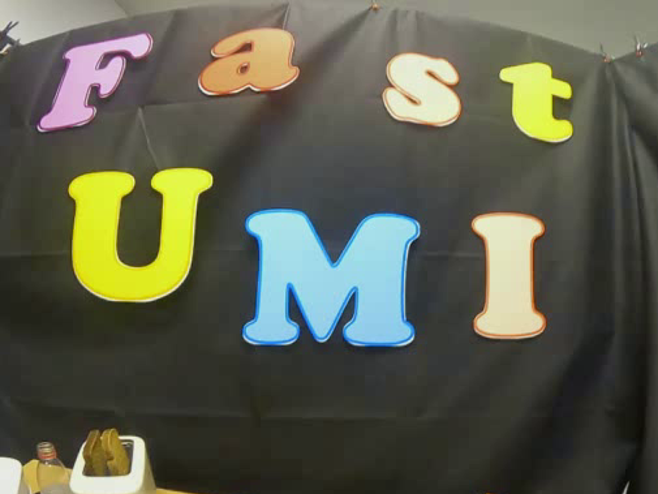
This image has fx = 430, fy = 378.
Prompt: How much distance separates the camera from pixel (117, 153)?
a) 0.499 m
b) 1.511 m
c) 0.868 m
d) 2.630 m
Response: c

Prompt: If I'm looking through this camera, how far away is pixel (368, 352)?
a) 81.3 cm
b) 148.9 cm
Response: a

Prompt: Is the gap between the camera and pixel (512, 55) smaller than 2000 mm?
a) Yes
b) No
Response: a

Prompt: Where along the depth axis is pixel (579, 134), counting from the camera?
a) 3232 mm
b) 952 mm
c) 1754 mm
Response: b

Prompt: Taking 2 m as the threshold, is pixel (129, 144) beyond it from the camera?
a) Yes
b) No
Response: b

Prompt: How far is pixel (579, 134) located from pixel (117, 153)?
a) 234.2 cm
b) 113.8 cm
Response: b

